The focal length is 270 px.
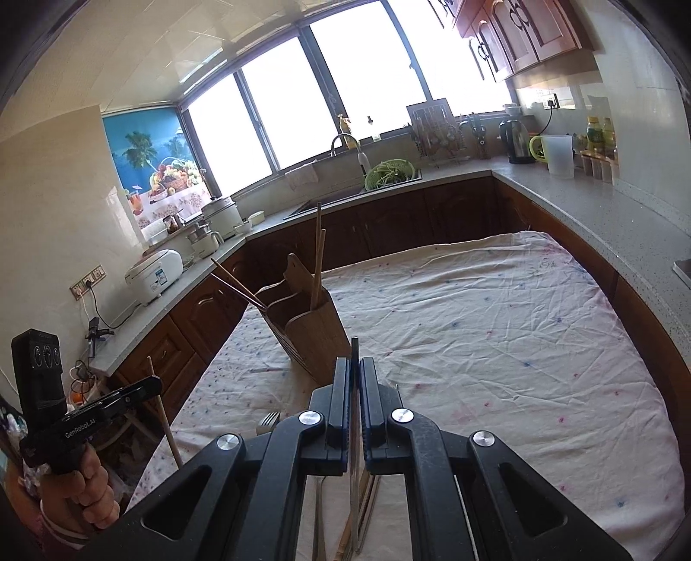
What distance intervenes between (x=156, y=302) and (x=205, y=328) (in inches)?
11.67

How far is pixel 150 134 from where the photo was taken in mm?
1398

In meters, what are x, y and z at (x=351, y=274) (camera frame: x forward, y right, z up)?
(0.635, 0.000, 0.052)

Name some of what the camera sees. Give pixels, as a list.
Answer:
- metal chopstick (354, 414)

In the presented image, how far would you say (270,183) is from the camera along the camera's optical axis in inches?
72.77

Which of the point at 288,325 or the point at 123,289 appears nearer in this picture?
the point at 288,325

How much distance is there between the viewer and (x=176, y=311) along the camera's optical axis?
1008mm

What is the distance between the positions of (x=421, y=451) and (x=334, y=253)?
1.427 metres

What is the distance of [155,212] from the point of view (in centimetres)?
151.7

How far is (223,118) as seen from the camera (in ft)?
5.734

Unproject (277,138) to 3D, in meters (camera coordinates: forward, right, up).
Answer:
(1.827, -0.594, 1.276)

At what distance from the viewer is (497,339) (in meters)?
0.333

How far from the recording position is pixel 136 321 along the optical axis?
0.968 m

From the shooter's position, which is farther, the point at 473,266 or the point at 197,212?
the point at 197,212

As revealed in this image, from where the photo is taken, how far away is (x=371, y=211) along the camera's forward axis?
1274 mm

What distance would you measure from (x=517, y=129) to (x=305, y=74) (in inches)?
61.13

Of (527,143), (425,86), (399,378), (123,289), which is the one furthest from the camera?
(425,86)

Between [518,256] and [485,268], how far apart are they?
0.083 metres
